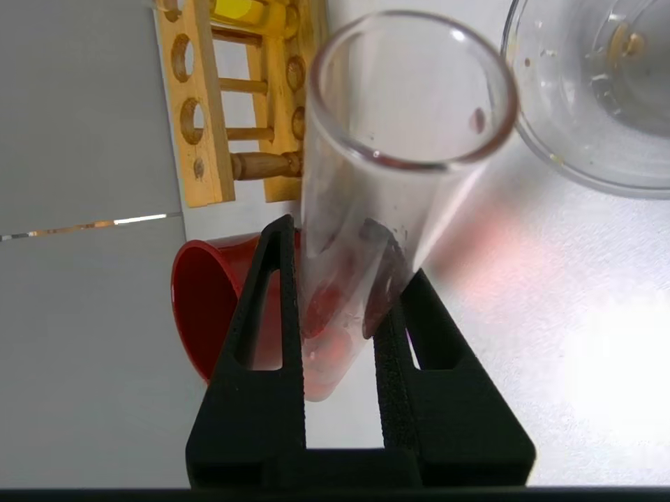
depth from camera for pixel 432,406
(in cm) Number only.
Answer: 8
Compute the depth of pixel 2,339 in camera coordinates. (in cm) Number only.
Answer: 32
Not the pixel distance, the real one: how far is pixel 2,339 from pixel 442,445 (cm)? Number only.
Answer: 37
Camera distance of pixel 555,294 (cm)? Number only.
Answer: 20
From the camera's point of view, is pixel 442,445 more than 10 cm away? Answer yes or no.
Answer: no
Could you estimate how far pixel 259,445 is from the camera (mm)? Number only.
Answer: 68
